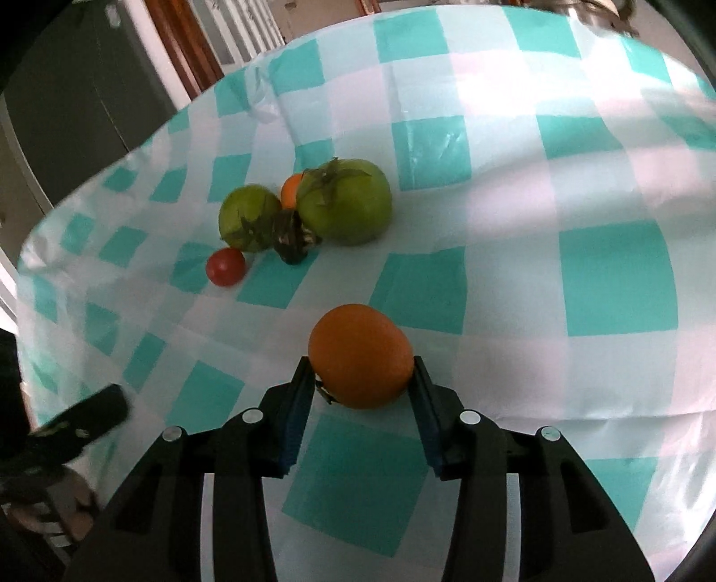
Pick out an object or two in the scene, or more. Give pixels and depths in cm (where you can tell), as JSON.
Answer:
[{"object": "small orange fruit", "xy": [292, 189]}, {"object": "dark fruit", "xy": [292, 237], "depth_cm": 19.1}, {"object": "red tomato", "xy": [225, 267], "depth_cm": 20.5}]

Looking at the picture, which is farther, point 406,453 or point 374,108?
point 374,108

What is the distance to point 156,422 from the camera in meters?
0.15

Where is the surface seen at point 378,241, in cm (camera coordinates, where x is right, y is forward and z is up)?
(1.3, 19.5, 3.9)

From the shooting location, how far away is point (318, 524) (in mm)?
90

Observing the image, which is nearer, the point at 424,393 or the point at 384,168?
the point at 424,393

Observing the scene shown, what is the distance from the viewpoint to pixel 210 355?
0.574 ft

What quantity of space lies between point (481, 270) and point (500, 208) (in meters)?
0.04

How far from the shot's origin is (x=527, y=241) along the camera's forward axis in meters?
0.13

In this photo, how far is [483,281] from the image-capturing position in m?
0.14

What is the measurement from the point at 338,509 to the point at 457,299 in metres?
0.12

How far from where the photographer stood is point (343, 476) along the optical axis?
10.4cm

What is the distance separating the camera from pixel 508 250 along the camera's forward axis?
0.13m

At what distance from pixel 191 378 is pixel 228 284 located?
86 mm

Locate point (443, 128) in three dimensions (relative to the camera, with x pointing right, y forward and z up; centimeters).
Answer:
(6.3, 17.3, 12.7)

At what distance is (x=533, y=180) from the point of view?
0.423 ft

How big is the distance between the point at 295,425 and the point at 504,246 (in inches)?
5.32

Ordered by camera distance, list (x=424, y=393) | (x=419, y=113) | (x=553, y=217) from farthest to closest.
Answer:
(x=419, y=113) → (x=553, y=217) → (x=424, y=393)
